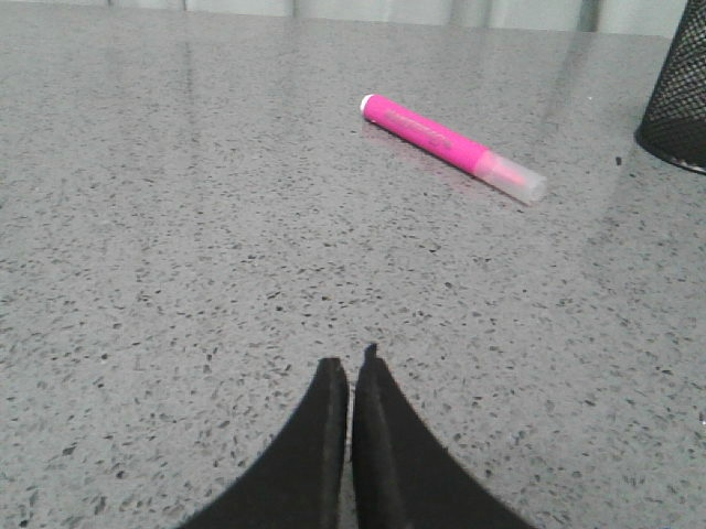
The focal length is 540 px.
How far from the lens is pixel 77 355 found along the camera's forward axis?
0.585ft

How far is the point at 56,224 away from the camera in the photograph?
0.782 feet

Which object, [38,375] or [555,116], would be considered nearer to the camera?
[38,375]

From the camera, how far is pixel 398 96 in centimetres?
38.3

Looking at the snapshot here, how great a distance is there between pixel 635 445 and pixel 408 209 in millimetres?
138

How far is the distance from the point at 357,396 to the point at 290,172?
0.660 feet

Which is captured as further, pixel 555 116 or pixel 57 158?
pixel 555 116

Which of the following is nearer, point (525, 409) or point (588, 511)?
point (588, 511)

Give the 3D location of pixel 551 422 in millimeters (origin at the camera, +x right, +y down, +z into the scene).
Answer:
(59, 54, 163)

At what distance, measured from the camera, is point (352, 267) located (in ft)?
0.725

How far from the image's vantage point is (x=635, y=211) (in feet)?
0.863

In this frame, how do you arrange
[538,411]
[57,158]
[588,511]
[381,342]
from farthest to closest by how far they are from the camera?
[57,158], [381,342], [538,411], [588,511]

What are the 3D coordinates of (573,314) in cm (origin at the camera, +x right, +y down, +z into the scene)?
(8.1, 2.7, 20.2)

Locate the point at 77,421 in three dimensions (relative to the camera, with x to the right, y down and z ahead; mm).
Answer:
(-80, 52, 158)

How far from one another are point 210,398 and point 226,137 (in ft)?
0.624

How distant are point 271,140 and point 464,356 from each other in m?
0.186

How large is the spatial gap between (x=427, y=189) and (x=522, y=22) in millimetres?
353

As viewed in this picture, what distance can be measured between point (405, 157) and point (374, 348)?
15.4 cm

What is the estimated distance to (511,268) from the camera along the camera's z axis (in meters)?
0.224

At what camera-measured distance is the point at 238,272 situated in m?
0.215

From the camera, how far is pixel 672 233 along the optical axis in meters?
0.248

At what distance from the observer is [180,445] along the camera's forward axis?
153mm

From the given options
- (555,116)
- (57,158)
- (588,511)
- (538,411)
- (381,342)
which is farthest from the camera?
(555,116)
